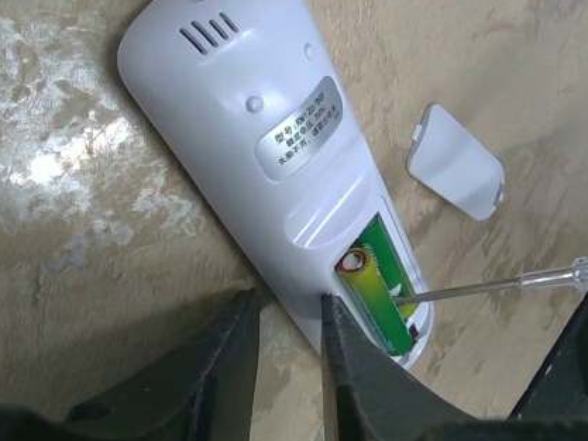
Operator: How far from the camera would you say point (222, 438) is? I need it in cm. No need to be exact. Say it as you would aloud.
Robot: Ten centimetres
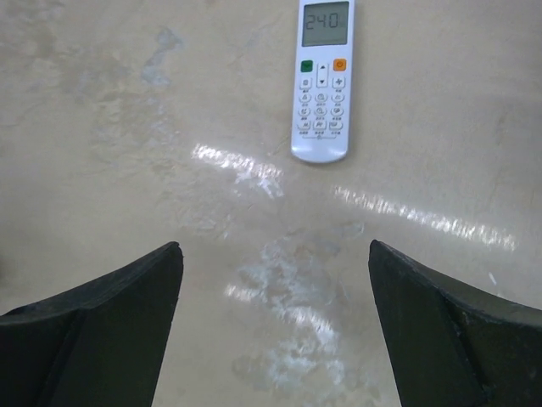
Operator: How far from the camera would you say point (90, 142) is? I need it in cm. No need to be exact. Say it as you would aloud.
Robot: Thirty-three centimetres
